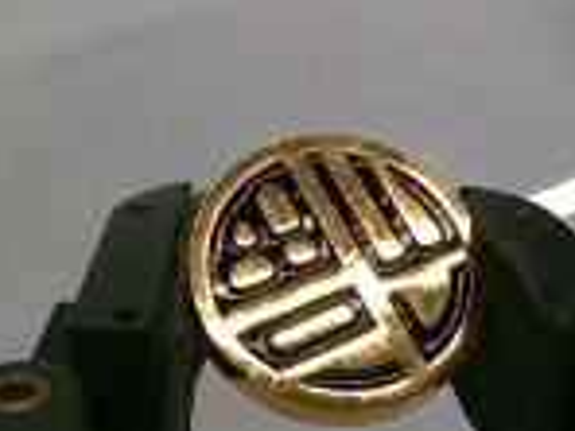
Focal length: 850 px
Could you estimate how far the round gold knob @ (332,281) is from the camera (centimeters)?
about 9.3 cm
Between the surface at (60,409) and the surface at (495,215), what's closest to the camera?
the surface at (60,409)
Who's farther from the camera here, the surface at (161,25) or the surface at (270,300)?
the surface at (161,25)
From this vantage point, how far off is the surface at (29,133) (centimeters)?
about 23.5 cm
